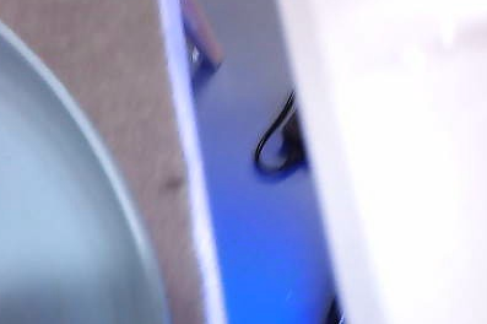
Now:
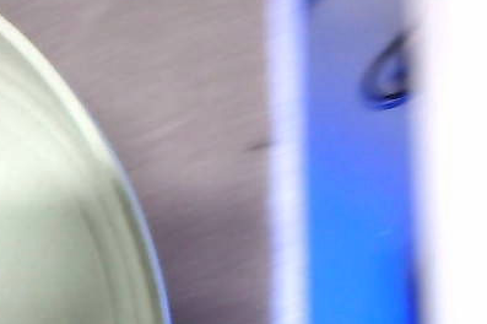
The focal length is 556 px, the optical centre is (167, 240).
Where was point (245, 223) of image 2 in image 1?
[169, 259]
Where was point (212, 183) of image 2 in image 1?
hidden
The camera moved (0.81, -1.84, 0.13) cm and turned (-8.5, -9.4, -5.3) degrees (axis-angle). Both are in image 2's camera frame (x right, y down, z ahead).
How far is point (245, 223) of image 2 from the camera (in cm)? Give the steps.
In image 1: (169, 259)
Lens distortion: small
Without the rotation = (169, 259) rotated by (8.5, 9.4, 5.3) degrees = (263, 180)
Parallax in y = 180 - 223 = -43 px
Pixels from centre = 180 - 240 = -60 px
Depth = (focal length · move down - pixels from centre · move ahead) / parallax = (556 · (-1.84) - (-60) · 0.13) / (-43) = (-1023.04 - (-7.8)) / (-43) = -1015.24 / (-43) = 23.6 cm
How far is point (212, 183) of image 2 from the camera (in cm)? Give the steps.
In image 1: hidden, so can't triangulate
Estimated depth ≈ 24.3 cm
